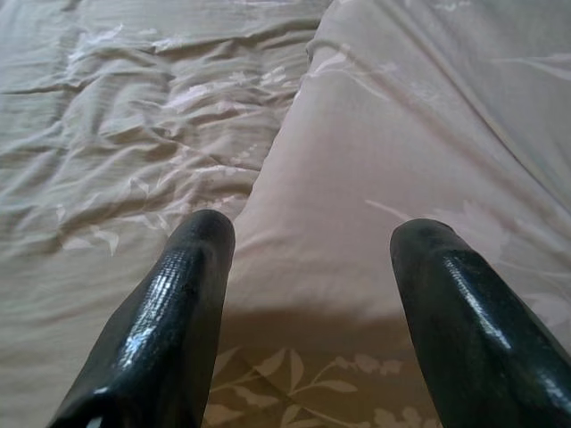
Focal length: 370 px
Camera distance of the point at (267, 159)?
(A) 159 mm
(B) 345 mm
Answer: B
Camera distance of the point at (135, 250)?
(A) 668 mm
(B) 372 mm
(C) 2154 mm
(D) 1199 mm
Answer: B
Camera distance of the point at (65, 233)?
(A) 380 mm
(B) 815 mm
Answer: A
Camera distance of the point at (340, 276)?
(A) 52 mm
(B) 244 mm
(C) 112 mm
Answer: B
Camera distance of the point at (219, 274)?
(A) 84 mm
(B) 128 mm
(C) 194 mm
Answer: A
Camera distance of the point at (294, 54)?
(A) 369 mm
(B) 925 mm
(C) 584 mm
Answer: C
